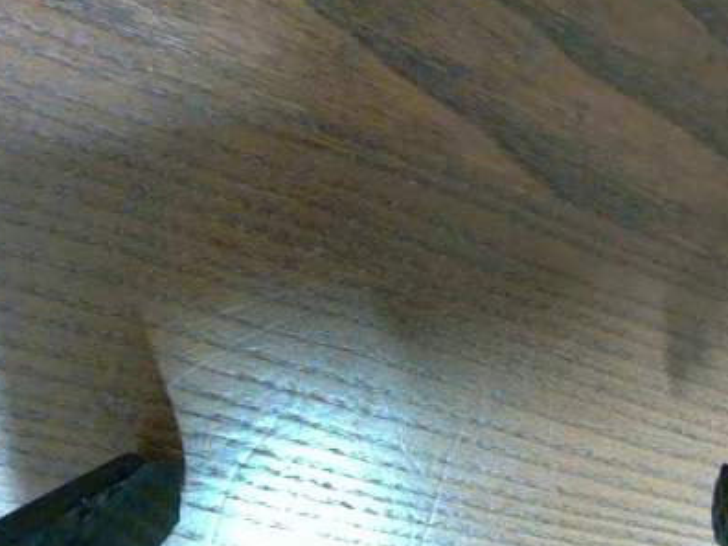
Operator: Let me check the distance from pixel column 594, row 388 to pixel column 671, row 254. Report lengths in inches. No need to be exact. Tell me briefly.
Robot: Looks like 1 inch.
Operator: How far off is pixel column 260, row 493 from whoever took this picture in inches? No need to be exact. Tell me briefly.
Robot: About 4 inches.
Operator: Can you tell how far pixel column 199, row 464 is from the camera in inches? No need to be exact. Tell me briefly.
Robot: Estimated at 4 inches.
